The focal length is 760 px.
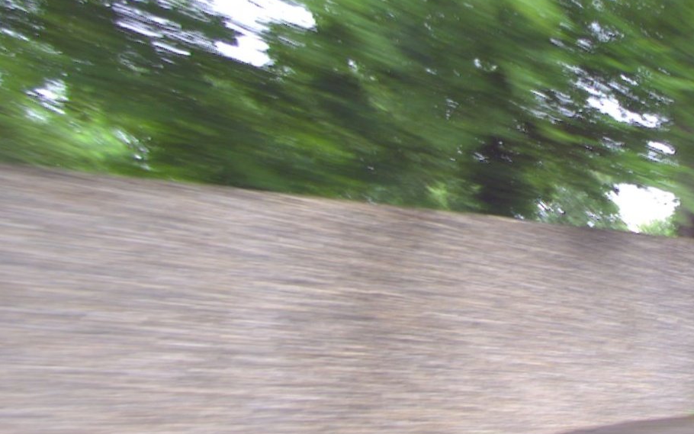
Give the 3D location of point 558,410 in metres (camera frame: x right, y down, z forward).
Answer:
(2.20, 1.95, 7.59)

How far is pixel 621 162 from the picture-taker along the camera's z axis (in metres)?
7.74

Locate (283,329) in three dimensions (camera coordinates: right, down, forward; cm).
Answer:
(-50, 87, 623)

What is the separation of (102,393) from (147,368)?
0.35 m

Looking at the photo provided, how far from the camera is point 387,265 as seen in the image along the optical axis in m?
6.80

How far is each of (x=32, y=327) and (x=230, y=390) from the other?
4.62 feet

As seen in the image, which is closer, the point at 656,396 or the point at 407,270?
the point at 407,270

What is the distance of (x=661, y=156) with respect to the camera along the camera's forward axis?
9.02m

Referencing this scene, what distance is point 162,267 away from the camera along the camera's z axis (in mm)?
5822

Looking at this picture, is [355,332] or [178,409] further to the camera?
[355,332]

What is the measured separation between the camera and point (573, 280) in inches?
314

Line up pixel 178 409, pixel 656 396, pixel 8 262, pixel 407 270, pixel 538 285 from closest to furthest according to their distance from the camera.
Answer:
1. pixel 8 262
2. pixel 178 409
3. pixel 407 270
4. pixel 538 285
5. pixel 656 396

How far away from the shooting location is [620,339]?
8.25m

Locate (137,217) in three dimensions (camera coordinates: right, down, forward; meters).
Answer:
(-1.46, 0.02, 5.79)

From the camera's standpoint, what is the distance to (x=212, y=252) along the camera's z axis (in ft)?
19.7

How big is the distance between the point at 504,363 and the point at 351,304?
1814 mm

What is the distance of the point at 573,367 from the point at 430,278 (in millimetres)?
2080

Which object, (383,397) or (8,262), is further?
(383,397)

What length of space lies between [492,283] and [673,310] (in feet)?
9.75

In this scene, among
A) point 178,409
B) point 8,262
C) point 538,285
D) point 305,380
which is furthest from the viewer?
point 538,285

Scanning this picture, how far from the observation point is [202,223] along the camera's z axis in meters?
6.02

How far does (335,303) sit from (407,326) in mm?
763

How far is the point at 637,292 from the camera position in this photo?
27.8 ft
